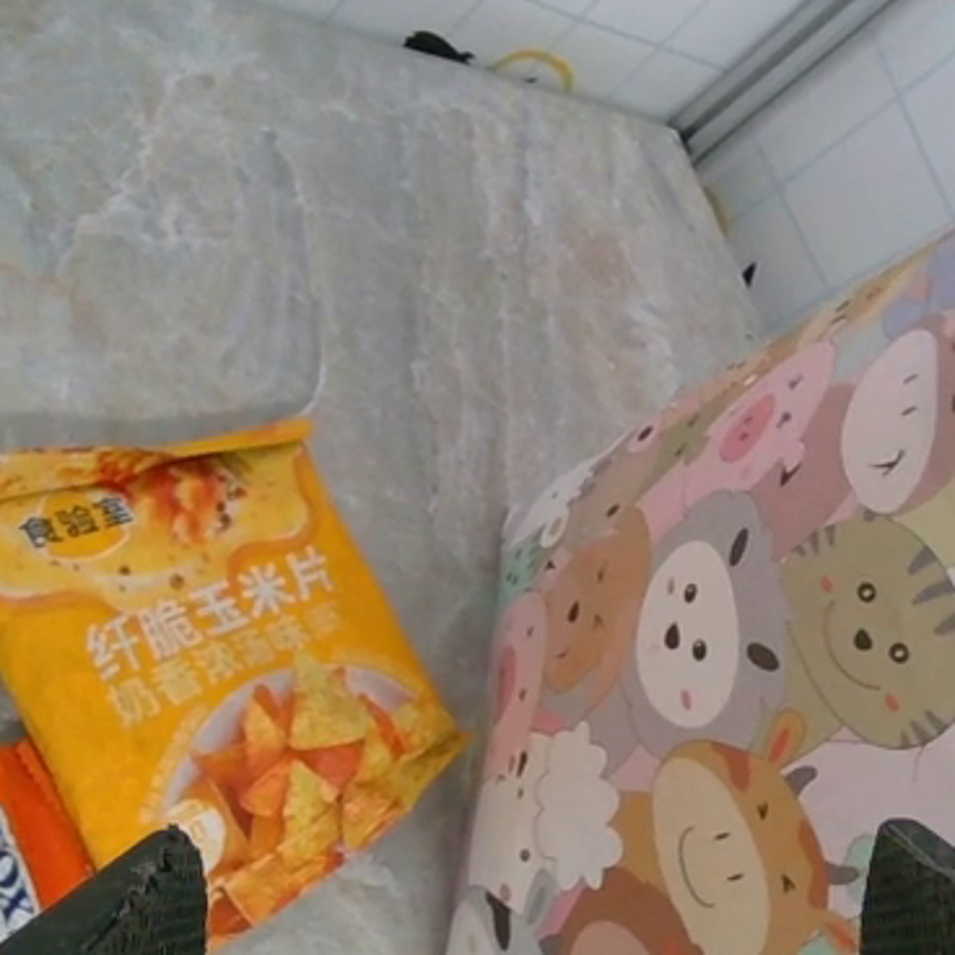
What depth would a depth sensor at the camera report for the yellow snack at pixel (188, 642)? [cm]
29.7
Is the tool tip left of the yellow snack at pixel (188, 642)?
No
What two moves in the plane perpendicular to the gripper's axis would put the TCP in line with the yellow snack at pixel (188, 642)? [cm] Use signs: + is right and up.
(-9.9, -9.3)
